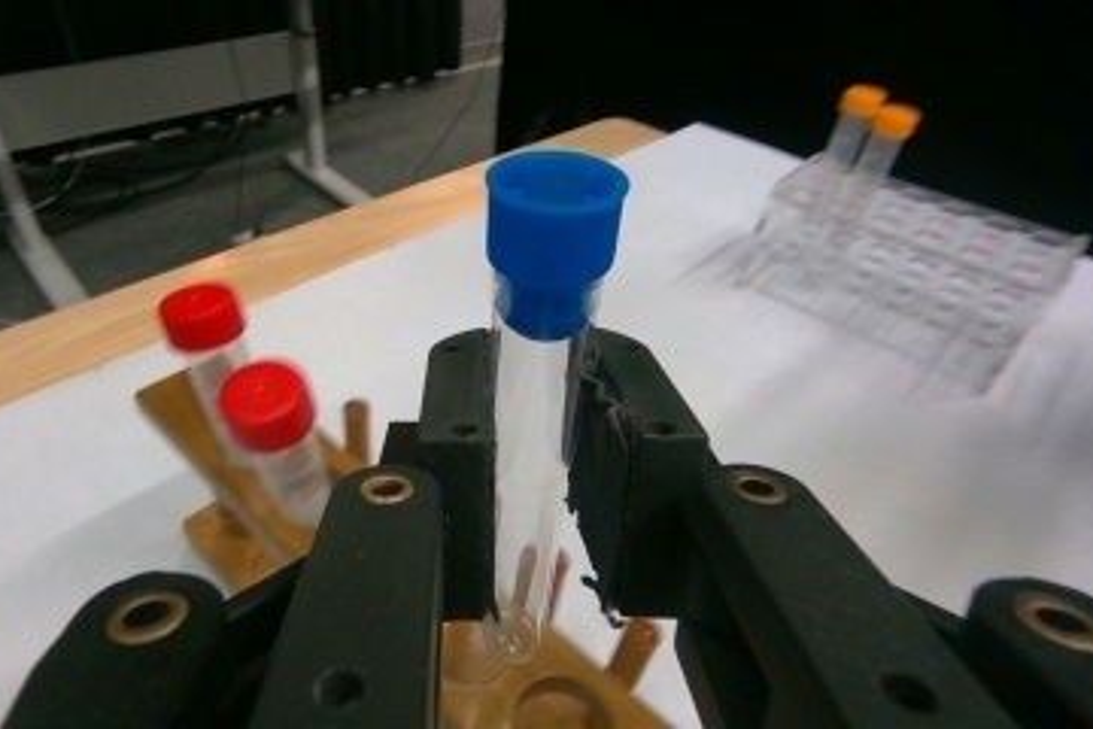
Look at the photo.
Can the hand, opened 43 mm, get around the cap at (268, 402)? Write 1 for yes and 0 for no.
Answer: 1
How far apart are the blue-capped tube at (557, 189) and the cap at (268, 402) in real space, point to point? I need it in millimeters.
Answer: 100 mm
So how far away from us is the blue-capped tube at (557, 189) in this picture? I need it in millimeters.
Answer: 70 mm
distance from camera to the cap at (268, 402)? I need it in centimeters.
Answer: 14.9 cm
